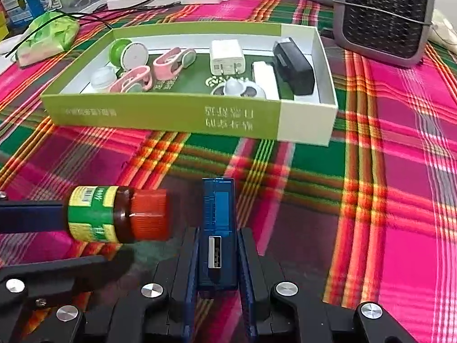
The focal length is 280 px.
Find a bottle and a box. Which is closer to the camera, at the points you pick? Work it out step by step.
Bottle: pixel (99, 213), depth ≈ 12.4 cm
Box: pixel (305, 119), depth ≈ 17.1 cm
Compare the depths: 12.4 < 17.1
Closer to the camera: bottle
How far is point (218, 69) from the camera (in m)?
0.25
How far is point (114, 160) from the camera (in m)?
0.19
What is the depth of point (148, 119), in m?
0.20
